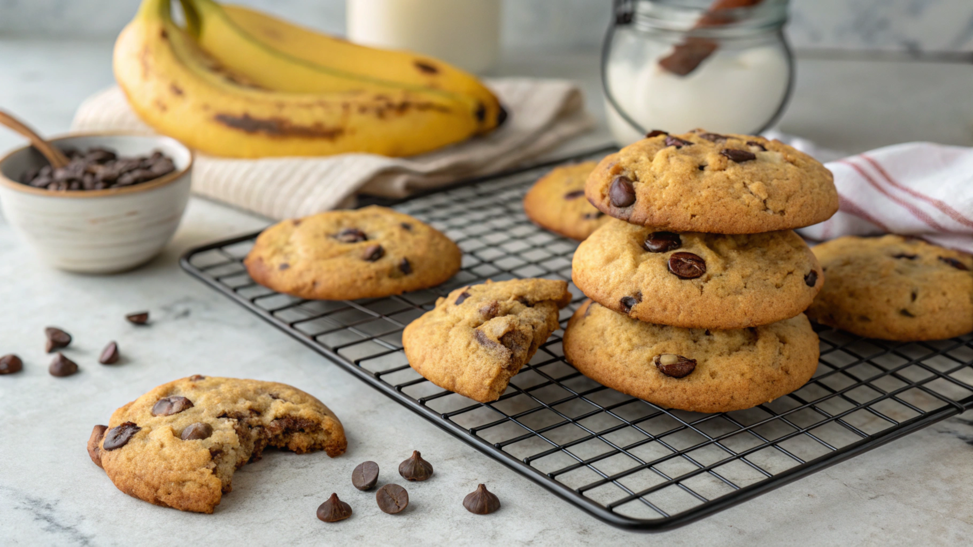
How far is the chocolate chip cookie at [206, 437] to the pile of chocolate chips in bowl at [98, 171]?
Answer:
158 mm
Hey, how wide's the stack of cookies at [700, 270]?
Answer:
87 mm
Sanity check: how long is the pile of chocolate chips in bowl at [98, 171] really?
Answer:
60 mm
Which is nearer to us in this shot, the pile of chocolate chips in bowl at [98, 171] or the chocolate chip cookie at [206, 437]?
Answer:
the chocolate chip cookie
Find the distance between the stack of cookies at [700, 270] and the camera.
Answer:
410 mm
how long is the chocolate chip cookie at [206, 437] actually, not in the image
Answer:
75 mm
